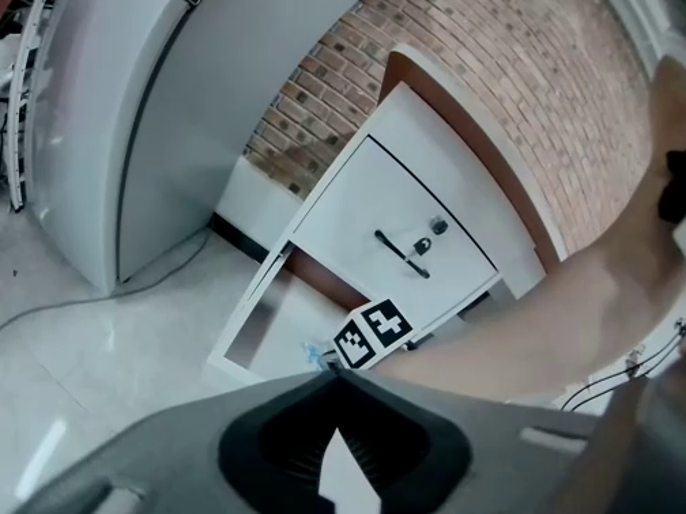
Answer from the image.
How wide should I open the fingers to get around the drawer at pixel (372, 195)? (in mm)

187 millimeters

How far does the camera sit from the drawer at pixel (372, 195)? (in mm)

270 millimeters

